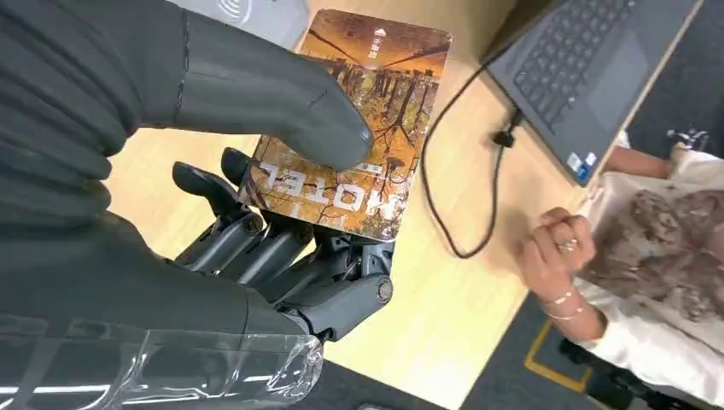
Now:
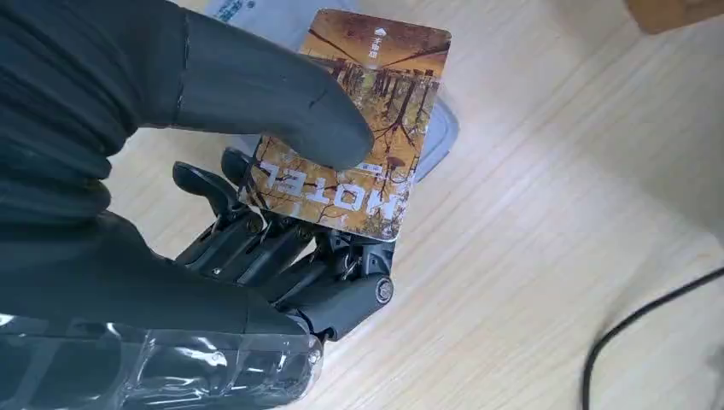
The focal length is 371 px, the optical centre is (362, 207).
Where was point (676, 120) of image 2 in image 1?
[434, 0]
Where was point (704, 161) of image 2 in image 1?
[455, 24]
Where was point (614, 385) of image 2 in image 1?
[438, 173]
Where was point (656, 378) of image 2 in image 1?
[459, 165]
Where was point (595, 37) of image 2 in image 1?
out of view
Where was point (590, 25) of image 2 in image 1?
out of view
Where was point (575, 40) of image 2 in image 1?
out of view
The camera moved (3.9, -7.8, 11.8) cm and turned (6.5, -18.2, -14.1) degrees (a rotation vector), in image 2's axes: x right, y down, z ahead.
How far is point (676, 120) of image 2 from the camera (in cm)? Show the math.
Same point in image 1: (434, 0)
Lens distortion: small
With the camera's turn undone = (434, 0) rotated by (-6.5, 18.2, 14.1) degrees = (610, 68)
Shift in x = 610 - 676 = -66 px
Pixels from centre = 610 - 362 = 248 px
Depth = (focal length * move right - pixels from centre * move ahead) / shift = (371 * 3.9 - 248 * 11.8) / (-66) = (1446.9 - 2926.4) / (-66) = -1479.5 / (-66) = 22.4 cm
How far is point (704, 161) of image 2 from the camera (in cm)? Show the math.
Same point in image 1: (455, 24)
Lens distortion: small
With the camera's turn undone = (455, 24) rotated by (-6.5, 18.2, 14.1) degrees = (631, 95)
Shift in x = 631 - 704 = -73 px
Pixels from centre = 631 - 362 = 269 px
Depth = (focal length * move right - pixels from centre * move ahead) / shift = (371 * 3.9 - 269 * 11.8) / (-73) = (1446.9 - 3174.2) / (-73) = -1727.3 / (-73) = 23.7 cm
